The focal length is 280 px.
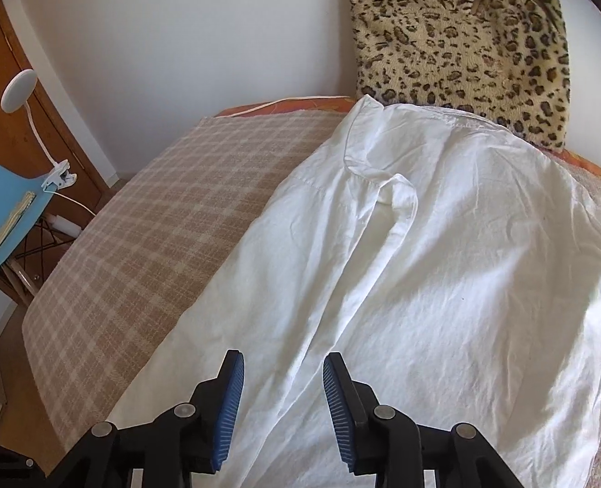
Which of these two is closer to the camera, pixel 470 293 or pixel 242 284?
pixel 470 293

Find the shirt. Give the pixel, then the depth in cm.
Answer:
(437,296), 16.2 cm

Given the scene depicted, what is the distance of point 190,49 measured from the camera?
592mm

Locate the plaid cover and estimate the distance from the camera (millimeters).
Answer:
[149, 223], 324 millimeters

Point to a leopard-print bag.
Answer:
[465,45]

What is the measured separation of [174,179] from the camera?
15.36 inches

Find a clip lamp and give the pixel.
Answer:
[19,91]

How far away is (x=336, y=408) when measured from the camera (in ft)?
0.276

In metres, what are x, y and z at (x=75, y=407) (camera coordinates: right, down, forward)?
(-0.209, 0.144, 0.165)

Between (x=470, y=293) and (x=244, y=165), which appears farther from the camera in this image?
(x=244, y=165)

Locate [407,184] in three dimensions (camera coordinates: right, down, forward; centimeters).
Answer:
(9.2, -5.3, 22.9)

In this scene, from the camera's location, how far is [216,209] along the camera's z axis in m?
0.298

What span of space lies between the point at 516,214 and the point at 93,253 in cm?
51.0

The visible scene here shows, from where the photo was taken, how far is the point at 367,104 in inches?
13.04

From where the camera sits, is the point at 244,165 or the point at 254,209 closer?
the point at 254,209

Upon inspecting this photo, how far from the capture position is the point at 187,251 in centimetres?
26.3

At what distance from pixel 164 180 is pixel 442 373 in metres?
0.436

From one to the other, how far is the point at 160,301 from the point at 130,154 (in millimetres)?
1298

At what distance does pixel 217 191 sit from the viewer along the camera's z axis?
1.072 feet

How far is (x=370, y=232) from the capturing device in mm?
212

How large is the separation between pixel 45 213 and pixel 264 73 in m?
0.751
